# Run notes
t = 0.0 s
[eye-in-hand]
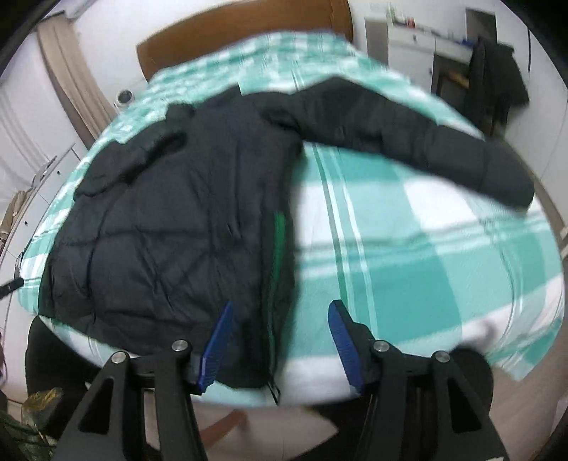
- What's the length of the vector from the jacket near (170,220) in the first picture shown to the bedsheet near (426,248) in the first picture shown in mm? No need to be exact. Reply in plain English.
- Straight-line distance, the jacket near (170,220) in the first picture shown to the bedsheet near (426,248) in the first picture shown: 250 mm.
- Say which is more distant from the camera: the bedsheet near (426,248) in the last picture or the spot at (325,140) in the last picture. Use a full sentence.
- When the bedsheet near (426,248) in the last picture and the spot at (325,140) in the last picture are compared by camera distance, the farther is the spot at (325,140) in the last picture.
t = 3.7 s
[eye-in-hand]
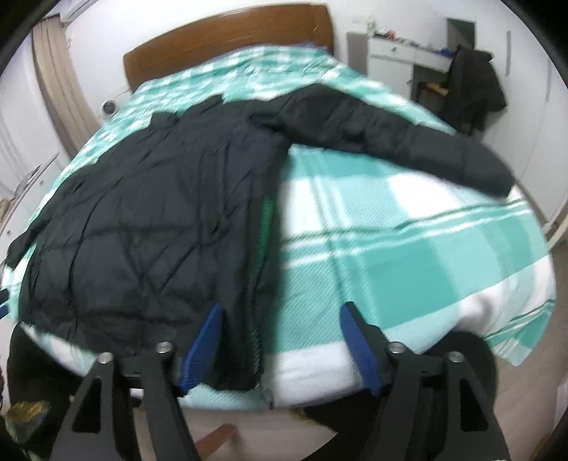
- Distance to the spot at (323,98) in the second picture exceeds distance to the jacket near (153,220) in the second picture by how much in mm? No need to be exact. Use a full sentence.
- The front-to-back separation from the jacket near (153,220) in the second picture back to the spot at (323,98) in the second picture is 131 mm.
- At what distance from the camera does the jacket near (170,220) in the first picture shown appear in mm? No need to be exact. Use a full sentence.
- Looking through the camera, the jacket near (170,220) in the first picture shown is about 198 mm away.
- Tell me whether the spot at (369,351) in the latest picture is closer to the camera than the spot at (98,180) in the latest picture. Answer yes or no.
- Yes.
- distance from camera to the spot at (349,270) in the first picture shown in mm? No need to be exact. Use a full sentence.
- The spot at (349,270) in the first picture shown has a depth from the camera of 178 mm.
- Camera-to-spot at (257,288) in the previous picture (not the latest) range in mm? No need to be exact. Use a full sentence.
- The camera sees the spot at (257,288) in the previous picture (not the latest) at a depth of 146 mm.
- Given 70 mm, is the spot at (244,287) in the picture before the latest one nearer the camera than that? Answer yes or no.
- No.
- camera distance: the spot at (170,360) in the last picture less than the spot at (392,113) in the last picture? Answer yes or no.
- Yes.
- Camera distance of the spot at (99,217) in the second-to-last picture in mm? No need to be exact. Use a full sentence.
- The distance between the camera and the spot at (99,217) in the second-to-last picture comes out to 238 mm.
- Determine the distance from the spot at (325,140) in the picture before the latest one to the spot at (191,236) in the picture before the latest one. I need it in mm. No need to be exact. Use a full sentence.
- In the real scene, the spot at (325,140) in the picture before the latest one and the spot at (191,236) in the picture before the latest one are separated by 218 mm, point to point.
